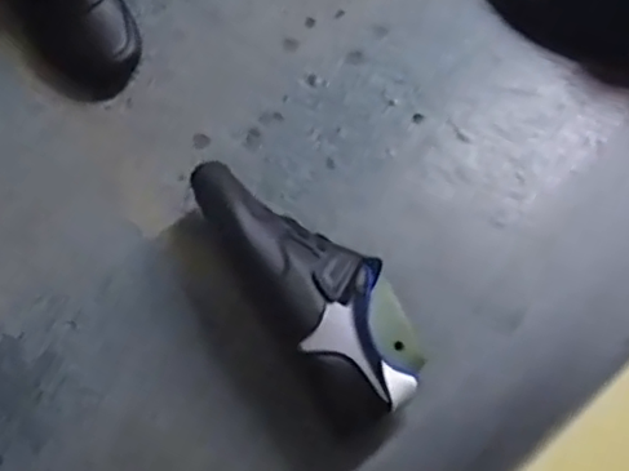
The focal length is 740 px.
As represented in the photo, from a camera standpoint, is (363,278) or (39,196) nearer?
(363,278)

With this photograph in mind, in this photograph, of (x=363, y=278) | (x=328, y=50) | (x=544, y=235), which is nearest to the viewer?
(x=363, y=278)

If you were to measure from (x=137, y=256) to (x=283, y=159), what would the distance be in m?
0.134

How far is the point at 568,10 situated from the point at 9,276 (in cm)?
48.2

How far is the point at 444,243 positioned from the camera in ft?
1.820

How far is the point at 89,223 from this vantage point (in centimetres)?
57.2

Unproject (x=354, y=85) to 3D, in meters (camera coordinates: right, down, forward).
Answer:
(0.033, -0.123, 0.612)

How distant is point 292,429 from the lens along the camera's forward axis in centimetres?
51.2

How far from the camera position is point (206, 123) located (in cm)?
59.9

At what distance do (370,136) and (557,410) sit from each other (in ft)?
0.819

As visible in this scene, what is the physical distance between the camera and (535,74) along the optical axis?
1.996ft

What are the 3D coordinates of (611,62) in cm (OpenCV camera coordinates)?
(23.8, -13.9, 59.4)

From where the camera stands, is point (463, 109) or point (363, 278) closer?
point (363, 278)

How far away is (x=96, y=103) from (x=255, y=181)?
0.152m

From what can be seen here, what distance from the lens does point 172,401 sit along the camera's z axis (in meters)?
0.524

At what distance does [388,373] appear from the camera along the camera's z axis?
0.480 meters

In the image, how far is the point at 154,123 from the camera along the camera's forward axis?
1.970 ft

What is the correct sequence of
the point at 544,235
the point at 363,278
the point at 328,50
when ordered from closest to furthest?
the point at 363,278 → the point at 544,235 → the point at 328,50

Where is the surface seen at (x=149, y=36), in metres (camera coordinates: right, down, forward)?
(-0.140, -0.168, 0.630)

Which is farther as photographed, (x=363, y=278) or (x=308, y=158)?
(x=308, y=158)

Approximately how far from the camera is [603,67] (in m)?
0.600

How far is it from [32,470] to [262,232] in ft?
0.746

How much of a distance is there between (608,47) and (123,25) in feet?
1.273
